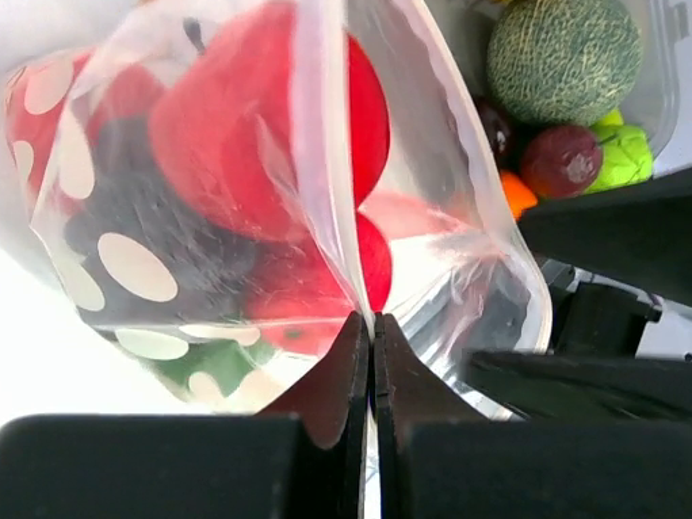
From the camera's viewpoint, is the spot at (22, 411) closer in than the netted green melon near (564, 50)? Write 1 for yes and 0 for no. 1
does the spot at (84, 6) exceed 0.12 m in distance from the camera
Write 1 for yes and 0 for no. 1
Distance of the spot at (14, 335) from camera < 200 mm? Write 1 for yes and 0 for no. 0
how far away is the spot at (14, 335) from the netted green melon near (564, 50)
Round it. 40 cm
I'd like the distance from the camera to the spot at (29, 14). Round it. 28 cm
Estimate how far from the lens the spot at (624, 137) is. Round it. 42 cm
